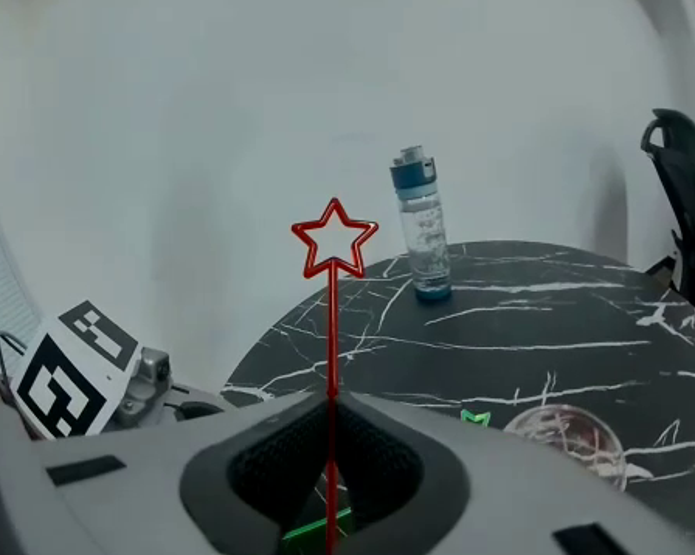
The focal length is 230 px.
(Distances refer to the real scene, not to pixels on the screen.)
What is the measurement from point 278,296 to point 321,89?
1.996 feet

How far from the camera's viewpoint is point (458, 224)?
0.694 m

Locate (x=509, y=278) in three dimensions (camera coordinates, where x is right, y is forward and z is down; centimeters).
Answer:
(30.9, 39.9, 0.2)

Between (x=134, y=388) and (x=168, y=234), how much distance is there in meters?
0.656

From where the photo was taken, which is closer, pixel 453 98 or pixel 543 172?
pixel 453 98

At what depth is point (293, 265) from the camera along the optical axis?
0.673 m

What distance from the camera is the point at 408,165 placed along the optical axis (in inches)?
12.47

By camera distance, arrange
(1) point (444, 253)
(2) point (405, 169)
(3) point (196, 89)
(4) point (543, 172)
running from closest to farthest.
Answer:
(2) point (405, 169) < (1) point (444, 253) < (3) point (196, 89) < (4) point (543, 172)

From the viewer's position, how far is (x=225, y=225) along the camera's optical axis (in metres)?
0.615

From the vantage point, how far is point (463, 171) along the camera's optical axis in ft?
2.090

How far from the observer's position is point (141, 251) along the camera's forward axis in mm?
591

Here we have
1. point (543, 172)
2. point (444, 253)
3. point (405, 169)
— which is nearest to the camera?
point (405, 169)

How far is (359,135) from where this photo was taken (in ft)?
1.909

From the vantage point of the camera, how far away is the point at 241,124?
0.534m

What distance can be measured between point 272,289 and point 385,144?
53.3 centimetres

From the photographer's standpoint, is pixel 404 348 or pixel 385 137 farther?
pixel 385 137

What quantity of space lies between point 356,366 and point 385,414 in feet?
0.843

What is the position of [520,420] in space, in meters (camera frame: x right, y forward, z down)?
(0.178, 0.187, 0.146)

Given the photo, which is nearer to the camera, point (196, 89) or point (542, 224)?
point (196, 89)

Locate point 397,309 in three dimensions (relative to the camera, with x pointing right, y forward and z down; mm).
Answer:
(92, 422, 58)

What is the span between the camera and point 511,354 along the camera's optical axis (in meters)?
0.262

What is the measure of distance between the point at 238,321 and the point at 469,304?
2.144ft

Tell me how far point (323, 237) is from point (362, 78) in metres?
0.461
